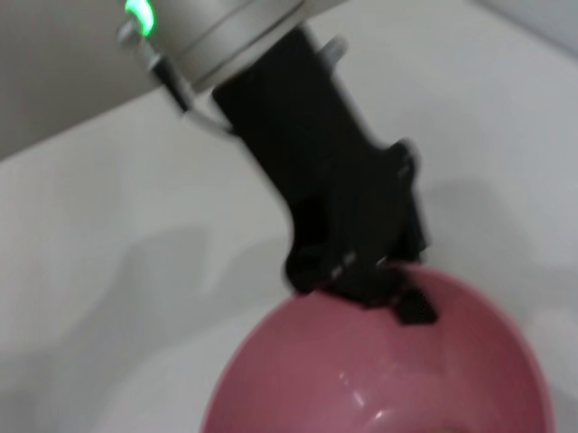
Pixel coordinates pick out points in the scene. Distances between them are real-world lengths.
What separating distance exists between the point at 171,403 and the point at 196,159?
0.264 metres

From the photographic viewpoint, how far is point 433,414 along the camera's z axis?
319 mm

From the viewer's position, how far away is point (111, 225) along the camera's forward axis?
0.524 m

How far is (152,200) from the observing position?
0.534 metres

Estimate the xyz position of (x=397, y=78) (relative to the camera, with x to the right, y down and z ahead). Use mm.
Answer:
(106, -144, 566)

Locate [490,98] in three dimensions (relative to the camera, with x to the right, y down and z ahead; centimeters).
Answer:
(17.9, -10.9, 50.6)

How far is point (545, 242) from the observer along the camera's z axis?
38.6 cm

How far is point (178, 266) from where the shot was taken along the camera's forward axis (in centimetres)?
46.3

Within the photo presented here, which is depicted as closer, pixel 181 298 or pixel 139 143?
pixel 181 298

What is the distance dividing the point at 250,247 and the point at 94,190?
0.212 m

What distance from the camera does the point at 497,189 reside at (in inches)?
16.93

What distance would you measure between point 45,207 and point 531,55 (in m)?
0.510

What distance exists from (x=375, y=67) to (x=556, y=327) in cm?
34.7

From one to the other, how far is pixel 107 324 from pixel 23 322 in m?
0.085

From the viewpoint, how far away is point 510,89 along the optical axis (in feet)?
1.665

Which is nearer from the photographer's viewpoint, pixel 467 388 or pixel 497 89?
pixel 467 388

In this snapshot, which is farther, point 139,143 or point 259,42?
point 139,143

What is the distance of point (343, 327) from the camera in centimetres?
32.9

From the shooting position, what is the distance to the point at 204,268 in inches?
17.87

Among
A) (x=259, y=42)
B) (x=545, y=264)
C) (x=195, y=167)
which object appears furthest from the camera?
(x=195, y=167)

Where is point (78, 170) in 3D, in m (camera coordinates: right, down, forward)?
(-0.238, -0.053, 0.605)

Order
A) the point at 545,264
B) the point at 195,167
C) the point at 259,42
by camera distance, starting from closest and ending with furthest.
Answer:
the point at 259,42, the point at 545,264, the point at 195,167

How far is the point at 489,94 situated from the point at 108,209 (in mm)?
380
